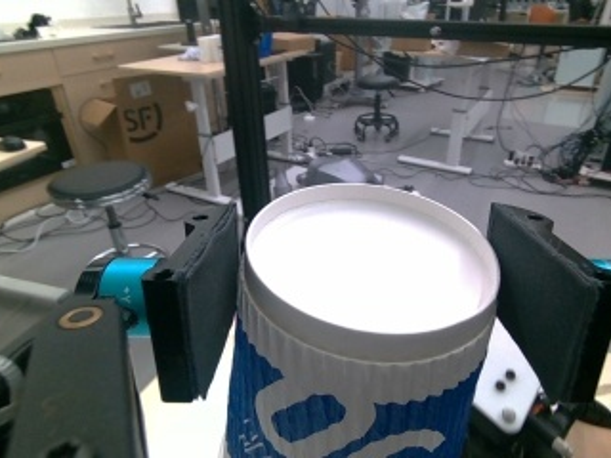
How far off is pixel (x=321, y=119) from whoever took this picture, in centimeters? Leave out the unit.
373
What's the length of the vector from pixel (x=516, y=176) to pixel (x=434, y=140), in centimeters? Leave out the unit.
77
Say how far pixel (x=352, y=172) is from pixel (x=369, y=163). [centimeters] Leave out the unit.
83
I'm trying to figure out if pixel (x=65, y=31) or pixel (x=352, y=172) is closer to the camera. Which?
pixel (x=352, y=172)
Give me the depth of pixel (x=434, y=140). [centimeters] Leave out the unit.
315
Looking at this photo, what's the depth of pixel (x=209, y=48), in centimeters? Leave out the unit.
210
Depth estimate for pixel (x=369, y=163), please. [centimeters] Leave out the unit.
283
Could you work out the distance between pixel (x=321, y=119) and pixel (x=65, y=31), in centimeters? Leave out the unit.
199
